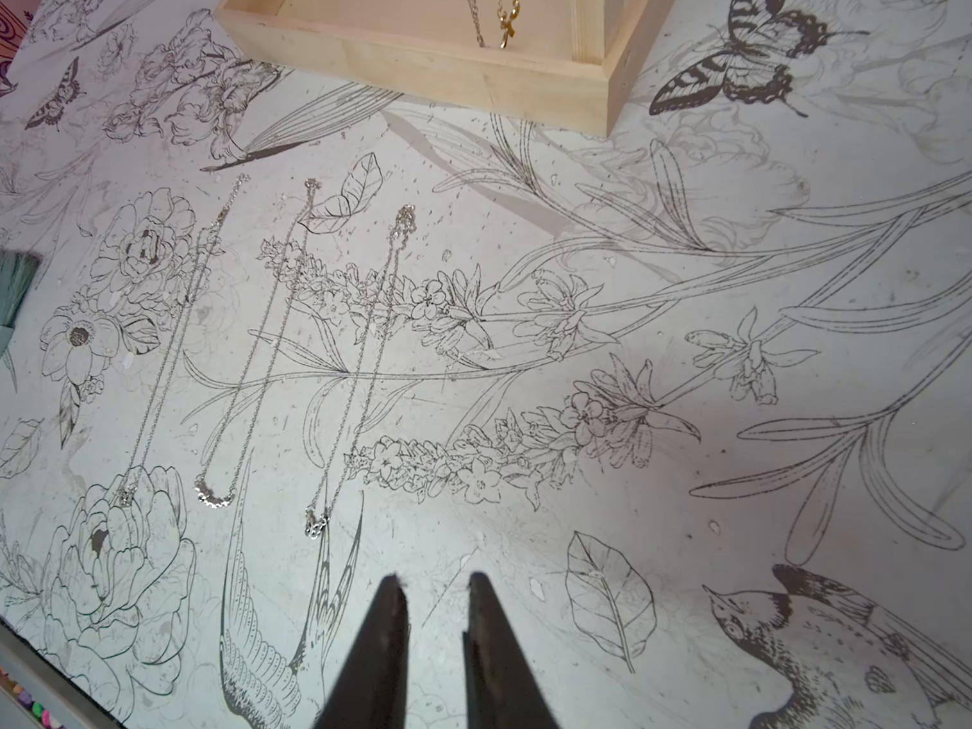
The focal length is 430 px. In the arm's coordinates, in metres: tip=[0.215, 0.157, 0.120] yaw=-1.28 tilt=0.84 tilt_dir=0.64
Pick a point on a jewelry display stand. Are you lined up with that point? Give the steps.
Jewelry display stand: pixel (336, 31)
Going straight down, the gripper lands at: (522, 552)
Offset right in the picture ~ -0.092 m
Offset up in the picture ~ 0.283 m
Picture right, in the arm's axes = (cos(yaw), sin(yaw)) = (cos(-1.28), sin(-1.28)) = (0.287, -0.958)
Picture up, in the arm's axes = (-sin(yaw), cos(yaw)) = (0.958, 0.287)
Move = offset right * picture right + offset up * picture up = -0.092 * (0.287, -0.958) + 0.283 * (0.958, 0.287) = (0.245, 0.169) m
New position = tip + move = (0.215, 0.157) + (0.245, 0.169) = (0.460, 0.326) m
Distance to move = sqrt(0.245**2 + 0.169**2) = 0.298 m
Lined up (within 0.02 m)? 0.298 >= 0.02, so no
